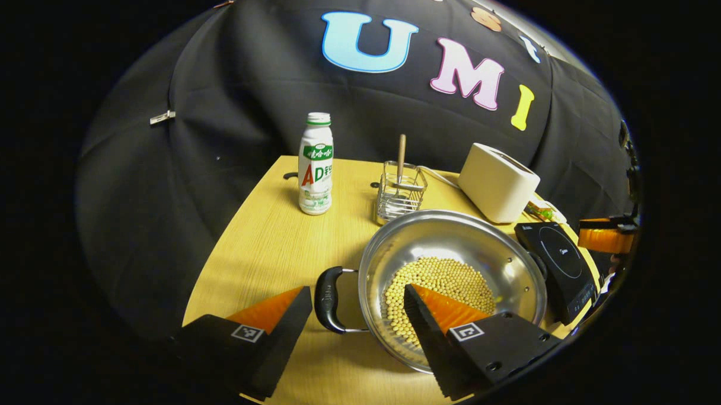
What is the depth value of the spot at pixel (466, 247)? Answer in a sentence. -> Seen from the camera, the spot at pixel (466, 247) lies at a depth of 28.7 cm.
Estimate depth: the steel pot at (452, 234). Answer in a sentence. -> The steel pot at (452, 234) has a depth from the camera of 29.0 cm.
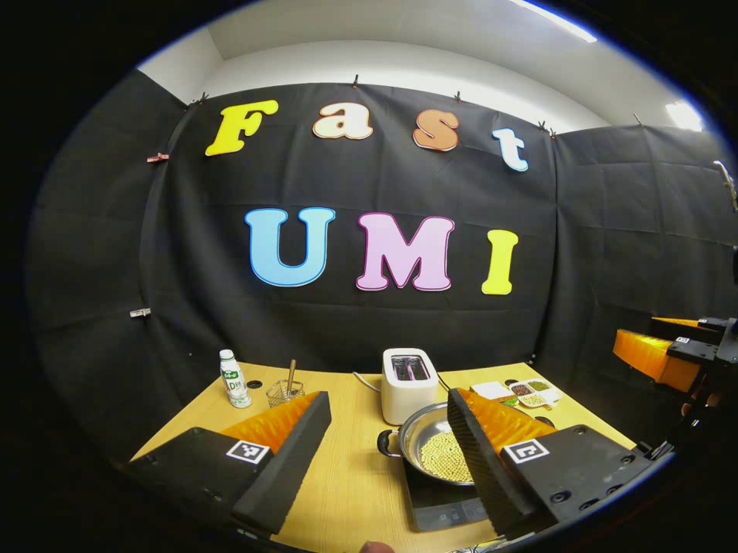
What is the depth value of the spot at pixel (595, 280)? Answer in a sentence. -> Seen from the camera, the spot at pixel (595, 280) lies at a depth of 81.4 cm.
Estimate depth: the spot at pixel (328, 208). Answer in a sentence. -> The spot at pixel (328, 208) has a depth from the camera of 87.5 cm.
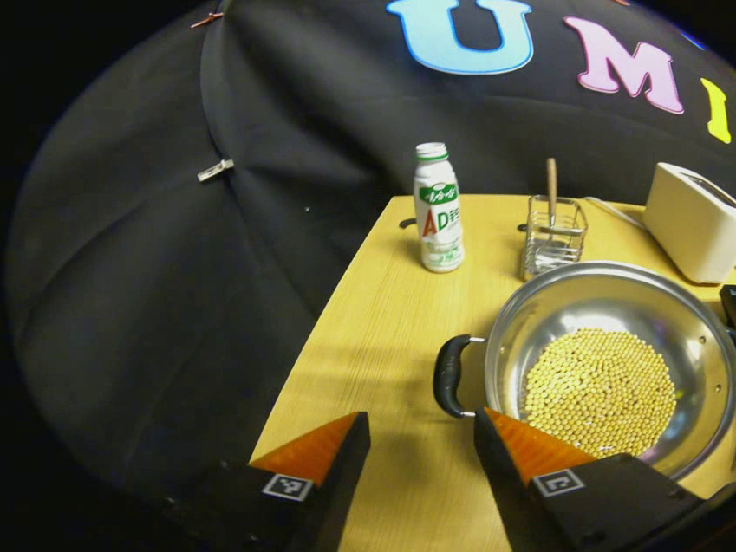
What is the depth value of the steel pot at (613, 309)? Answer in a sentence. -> Seen from the camera, the steel pot at (613, 309) lies at a depth of 23.5 cm.
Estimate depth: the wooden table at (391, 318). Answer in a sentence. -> The wooden table at (391, 318) has a depth from the camera of 33.4 cm.
